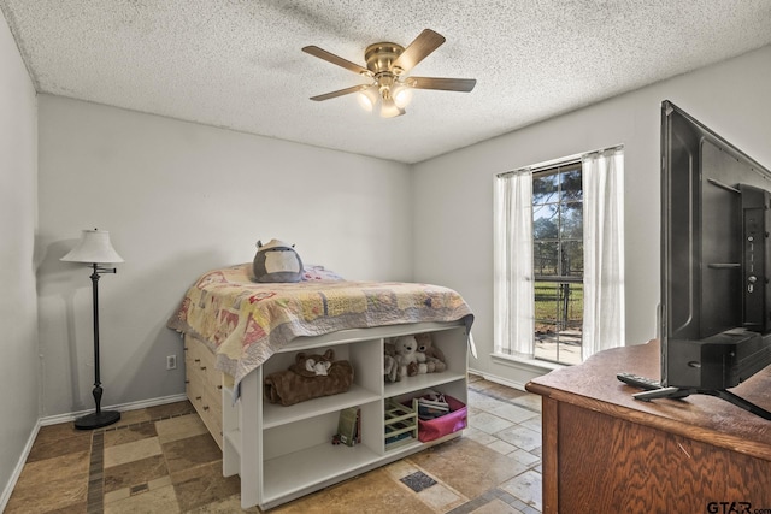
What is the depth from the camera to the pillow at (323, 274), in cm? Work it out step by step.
Opposite edges: (303, 278), (344, 279)
True size across the line of sight ≈ 38.1 cm
Size in the image = sqrt((344 - 303)^2 + (279 - 278)^2) = 41 px
Focal length ≈ 400 px
Distance = focal length * true size / size in the image = 400 * 38.1 / 41 = 371.7 cm
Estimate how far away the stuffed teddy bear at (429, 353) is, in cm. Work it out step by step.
Opposite edges: (430, 334), (430, 373)
True size across the line of sight ≈ 27.1 cm
Size in the image = 373 - 334 = 39 px
Distance = focal length * true size / size in the image = 400 * 27.1 / 39 = 277.9 cm
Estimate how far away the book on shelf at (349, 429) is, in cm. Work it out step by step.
Opposite edges: (349, 408), (348, 445)
True size across the line of sight ≈ 22.7 cm
Size in the image = sqrt((349 - 348)^2 + (445 - 408)^2) = 37 px
Distance = focal length * true size / size in the image = 400 * 22.7 / 37 = 245.4 cm
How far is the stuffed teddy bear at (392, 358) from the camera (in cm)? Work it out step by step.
Opposite edges: (391, 340), (392, 382)
True size across the line of sight ≈ 27.1 cm
Size in the image = sqrt((392 - 391)^2 + (382 - 340)^2) = 42 px
Distance = focal length * true size / size in the image = 400 * 27.1 / 42 = 258.1 cm
